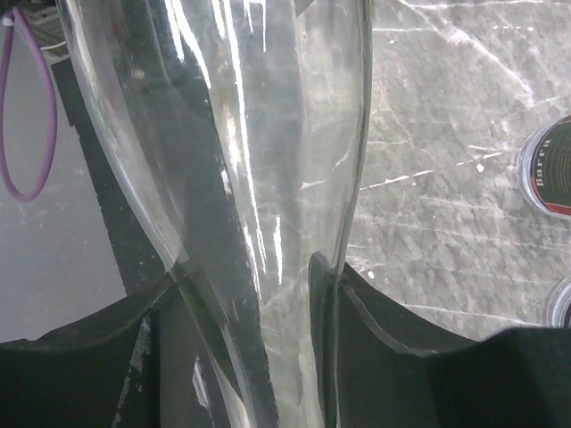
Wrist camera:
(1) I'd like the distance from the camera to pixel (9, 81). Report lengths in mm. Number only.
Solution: 402
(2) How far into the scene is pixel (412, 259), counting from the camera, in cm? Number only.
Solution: 37.8
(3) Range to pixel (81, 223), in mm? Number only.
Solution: 410
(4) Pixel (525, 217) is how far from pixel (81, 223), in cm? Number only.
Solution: 44.5
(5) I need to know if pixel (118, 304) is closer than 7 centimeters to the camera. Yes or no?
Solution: No
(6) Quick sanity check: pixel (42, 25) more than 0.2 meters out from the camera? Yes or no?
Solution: Yes
